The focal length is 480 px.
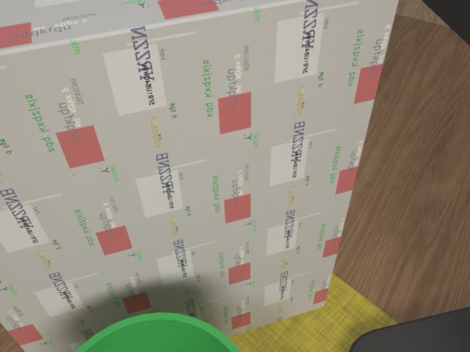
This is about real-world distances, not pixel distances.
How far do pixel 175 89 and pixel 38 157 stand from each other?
48 mm

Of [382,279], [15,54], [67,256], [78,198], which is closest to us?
[15,54]

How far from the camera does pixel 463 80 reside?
1.502 feet

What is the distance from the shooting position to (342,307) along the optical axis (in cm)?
29.8

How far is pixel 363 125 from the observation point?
187 mm

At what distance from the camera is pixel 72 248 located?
186 mm

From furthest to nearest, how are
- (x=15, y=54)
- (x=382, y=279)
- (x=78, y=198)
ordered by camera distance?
(x=382, y=279) > (x=78, y=198) > (x=15, y=54)

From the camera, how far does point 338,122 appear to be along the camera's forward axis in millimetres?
181

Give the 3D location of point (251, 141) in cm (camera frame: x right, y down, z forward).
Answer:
(0.6, -1.3, 17.4)

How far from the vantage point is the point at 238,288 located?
0.816 ft

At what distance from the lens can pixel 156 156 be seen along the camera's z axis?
165 millimetres

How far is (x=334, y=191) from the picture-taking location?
0.700ft

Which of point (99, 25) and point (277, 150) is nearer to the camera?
point (99, 25)

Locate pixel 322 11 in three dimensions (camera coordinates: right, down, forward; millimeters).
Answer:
(27, -50, 144)

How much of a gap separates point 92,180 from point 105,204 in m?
0.01

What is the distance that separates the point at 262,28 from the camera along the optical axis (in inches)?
5.59

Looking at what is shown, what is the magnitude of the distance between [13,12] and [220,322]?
0.637 ft

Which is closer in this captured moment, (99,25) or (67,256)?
(99,25)

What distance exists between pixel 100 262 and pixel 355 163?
0.12m

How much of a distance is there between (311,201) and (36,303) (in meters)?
0.13

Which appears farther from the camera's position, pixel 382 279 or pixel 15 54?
pixel 382 279

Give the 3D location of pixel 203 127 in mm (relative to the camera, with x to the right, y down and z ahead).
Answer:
(-11, -17, 163)

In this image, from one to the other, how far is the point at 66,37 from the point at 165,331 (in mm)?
125
